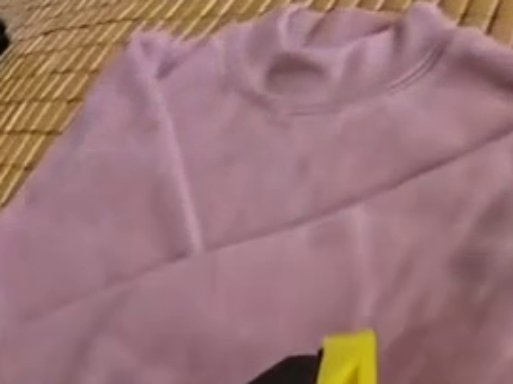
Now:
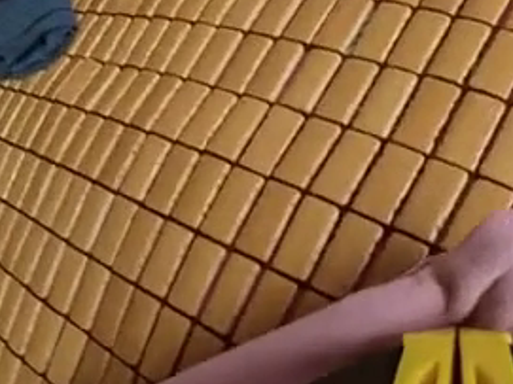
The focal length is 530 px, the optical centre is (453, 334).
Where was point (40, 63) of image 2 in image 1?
out of view
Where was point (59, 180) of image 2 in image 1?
out of view
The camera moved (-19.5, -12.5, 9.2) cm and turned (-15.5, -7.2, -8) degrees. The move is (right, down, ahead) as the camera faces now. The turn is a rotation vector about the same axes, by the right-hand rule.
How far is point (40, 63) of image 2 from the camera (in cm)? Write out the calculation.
In image 1: out of view, so can't triangulate
Estimated depth: about 31.3 cm
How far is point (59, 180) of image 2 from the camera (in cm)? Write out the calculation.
In image 1: out of view, so can't triangulate
Estimated depth: about 28.7 cm
